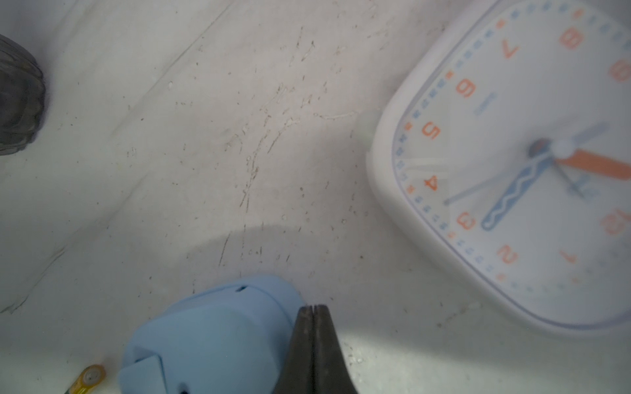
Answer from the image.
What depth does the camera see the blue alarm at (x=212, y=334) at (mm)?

91 mm

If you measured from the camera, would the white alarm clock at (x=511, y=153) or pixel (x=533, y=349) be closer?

the white alarm clock at (x=511, y=153)

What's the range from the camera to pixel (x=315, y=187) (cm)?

12.4 cm

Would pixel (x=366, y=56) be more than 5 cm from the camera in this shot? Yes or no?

yes

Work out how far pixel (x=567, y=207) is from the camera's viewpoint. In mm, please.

69 mm

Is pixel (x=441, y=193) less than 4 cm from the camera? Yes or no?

no

